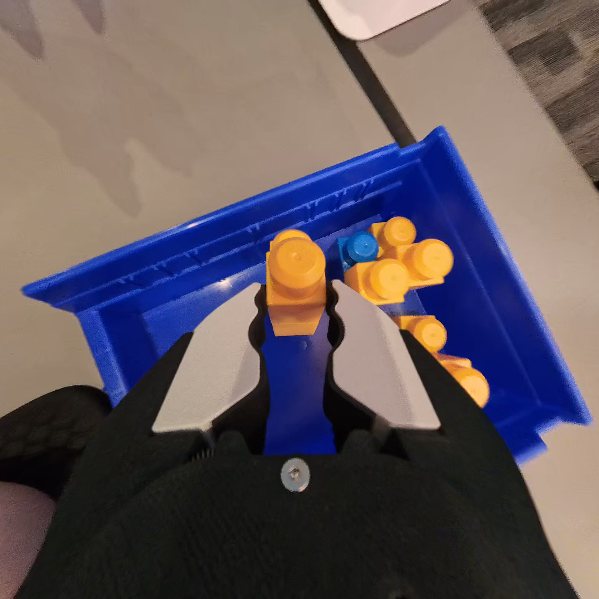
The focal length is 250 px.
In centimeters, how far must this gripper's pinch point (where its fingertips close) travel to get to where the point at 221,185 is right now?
17.9

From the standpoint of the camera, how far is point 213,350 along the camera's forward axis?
3.36 inches

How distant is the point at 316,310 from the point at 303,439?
16.2 centimetres

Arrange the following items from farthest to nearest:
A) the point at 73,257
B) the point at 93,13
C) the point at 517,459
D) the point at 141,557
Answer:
the point at 93,13 → the point at 73,257 → the point at 517,459 → the point at 141,557

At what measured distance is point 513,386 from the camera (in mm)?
196

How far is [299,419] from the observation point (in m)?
0.24

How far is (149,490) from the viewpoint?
4.8cm

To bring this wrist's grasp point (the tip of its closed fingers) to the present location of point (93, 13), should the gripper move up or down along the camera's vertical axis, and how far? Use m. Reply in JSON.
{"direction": "up", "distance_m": 0.296}

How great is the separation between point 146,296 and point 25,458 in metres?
0.17

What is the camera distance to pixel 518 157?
0.28 metres

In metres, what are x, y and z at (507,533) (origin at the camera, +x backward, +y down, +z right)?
(-0.045, 0.042, 0.038)

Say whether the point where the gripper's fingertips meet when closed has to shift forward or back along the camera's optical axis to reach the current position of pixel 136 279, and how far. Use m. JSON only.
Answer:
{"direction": "forward", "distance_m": 0.031}

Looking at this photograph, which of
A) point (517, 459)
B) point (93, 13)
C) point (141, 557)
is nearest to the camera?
point (141, 557)

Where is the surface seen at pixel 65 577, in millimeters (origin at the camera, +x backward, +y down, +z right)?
(-39, 43, -36)

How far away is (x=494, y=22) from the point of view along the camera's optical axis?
1.16m

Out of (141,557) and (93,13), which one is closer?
(141,557)

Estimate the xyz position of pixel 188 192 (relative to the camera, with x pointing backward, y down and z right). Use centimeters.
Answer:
(-25.7, -11.0, -11.3)

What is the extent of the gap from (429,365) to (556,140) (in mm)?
389

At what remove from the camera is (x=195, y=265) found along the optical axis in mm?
198

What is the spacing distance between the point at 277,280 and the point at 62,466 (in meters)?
0.26

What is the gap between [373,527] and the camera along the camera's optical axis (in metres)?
0.04

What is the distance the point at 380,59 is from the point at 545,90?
1.50 meters

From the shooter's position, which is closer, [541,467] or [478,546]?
[478,546]

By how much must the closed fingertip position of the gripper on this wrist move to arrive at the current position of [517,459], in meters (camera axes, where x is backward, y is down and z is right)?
(-0.007, 0.104, 0.133)

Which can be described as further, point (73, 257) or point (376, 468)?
point (73, 257)

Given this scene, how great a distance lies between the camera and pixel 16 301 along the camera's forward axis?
0.24 m

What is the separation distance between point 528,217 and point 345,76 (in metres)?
0.26
